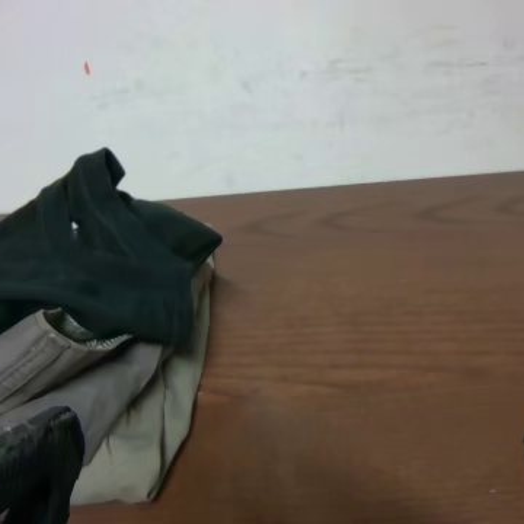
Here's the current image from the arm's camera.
**How far left or right of the fingertips is the dark cloth @ (96, 253)?**
left: 13.3 cm

**How far must the end effector move forward until its tips are level with the dark cloth @ (96, 253)?**
20.1 cm

